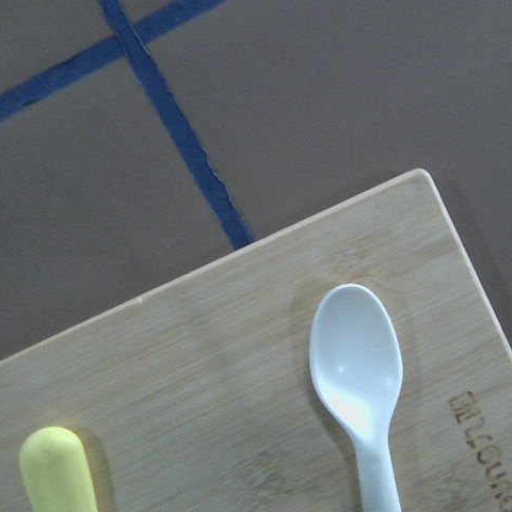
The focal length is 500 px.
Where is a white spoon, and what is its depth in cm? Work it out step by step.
Location: (355, 360)
Opposite edges: (319, 397), (397, 397)
Size in the image = 397 - 319 = 78 px
True size: about 2.9 cm
Distance from the camera = focal length * true size / size in the image = 500 * 2.9 / 78 = 18.6 cm
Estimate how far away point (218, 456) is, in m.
0.19
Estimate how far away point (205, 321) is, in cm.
18.6
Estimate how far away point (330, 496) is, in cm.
18.7
